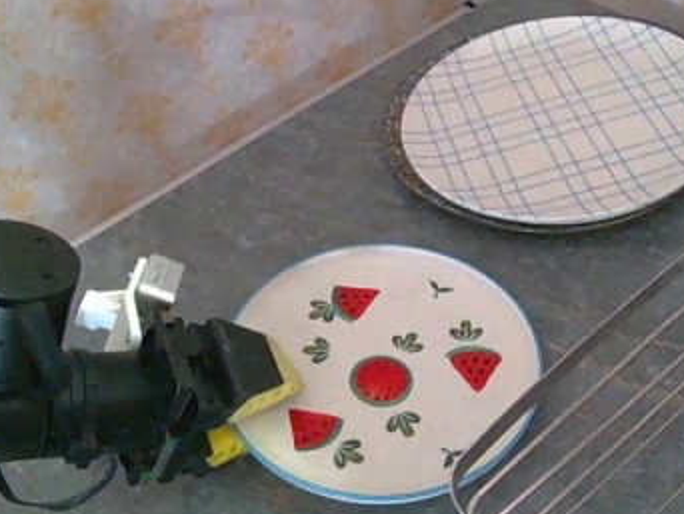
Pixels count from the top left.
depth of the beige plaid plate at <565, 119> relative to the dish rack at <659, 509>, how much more 7.8 inches.
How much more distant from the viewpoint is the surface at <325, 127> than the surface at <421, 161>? 4.4 inches.
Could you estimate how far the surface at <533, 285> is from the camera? 21.6 inches.
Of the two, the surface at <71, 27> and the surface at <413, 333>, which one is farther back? The surface at <71, 27>.
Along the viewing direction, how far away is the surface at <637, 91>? 24.5 inches.
